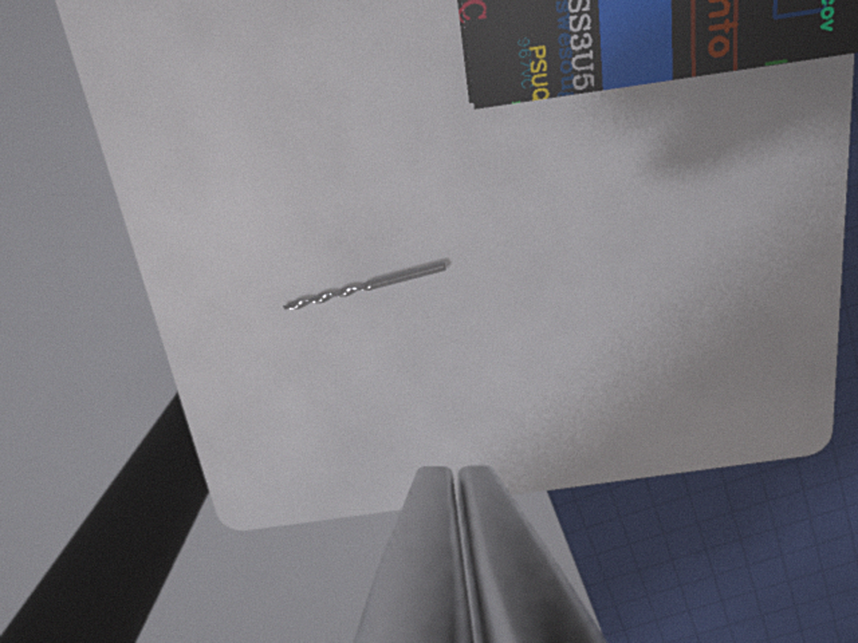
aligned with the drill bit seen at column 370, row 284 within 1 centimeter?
no
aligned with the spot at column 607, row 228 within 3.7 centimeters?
no
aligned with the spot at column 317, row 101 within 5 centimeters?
no
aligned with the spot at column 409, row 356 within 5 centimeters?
yes
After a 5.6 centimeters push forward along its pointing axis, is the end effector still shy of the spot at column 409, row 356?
yes
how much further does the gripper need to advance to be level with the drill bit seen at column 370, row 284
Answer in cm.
About 11.7 centimeters along the axis.
